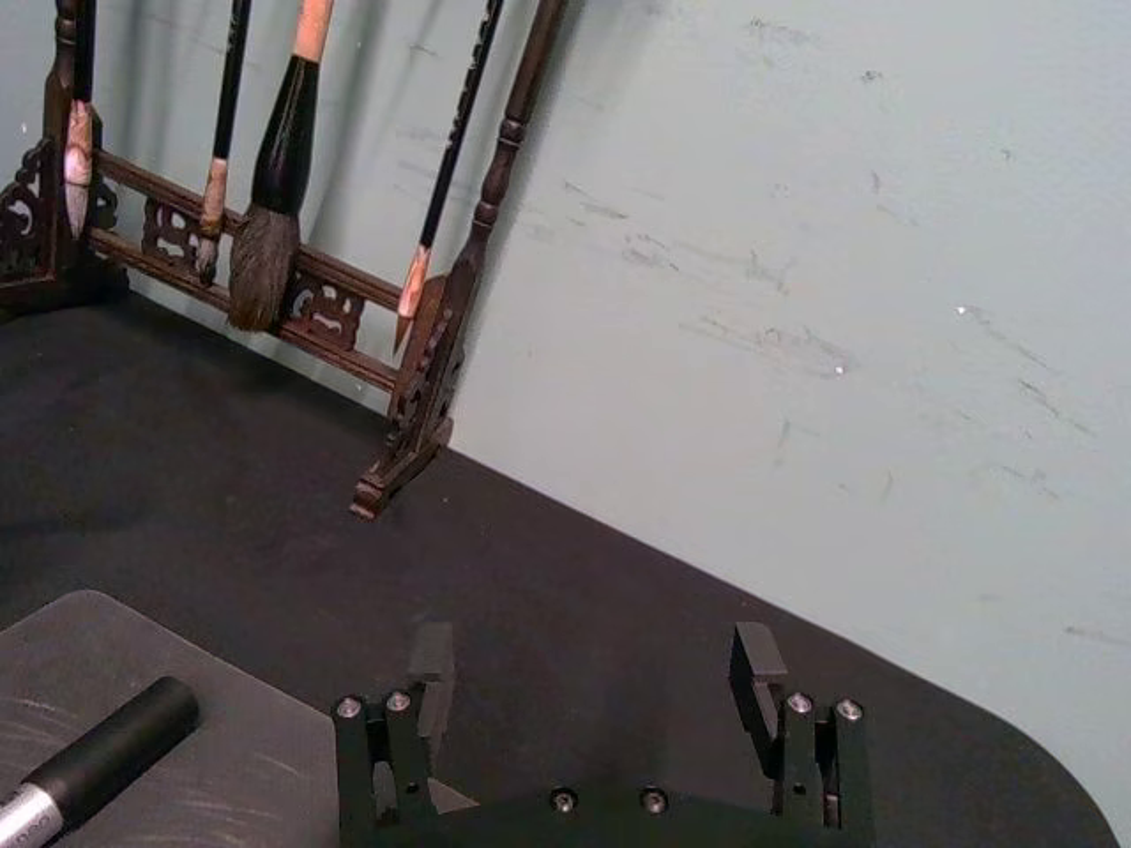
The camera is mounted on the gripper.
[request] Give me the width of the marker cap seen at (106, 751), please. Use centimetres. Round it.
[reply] 2cm
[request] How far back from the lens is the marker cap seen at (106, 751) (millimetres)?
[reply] 206mm
